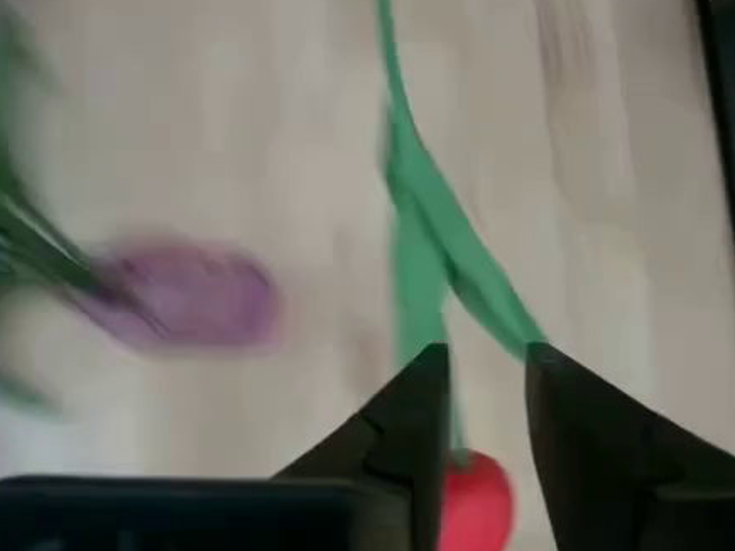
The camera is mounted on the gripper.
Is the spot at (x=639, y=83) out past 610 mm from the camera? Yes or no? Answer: No.
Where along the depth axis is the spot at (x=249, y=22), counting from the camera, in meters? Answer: Approx. 0.379 m.
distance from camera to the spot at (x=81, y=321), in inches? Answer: Approx. 15.1 in.
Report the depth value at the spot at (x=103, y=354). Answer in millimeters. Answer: Approx. 381 mm.
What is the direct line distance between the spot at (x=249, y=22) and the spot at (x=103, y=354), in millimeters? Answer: Approx. 244 mm.
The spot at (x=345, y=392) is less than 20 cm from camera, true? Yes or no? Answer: No.
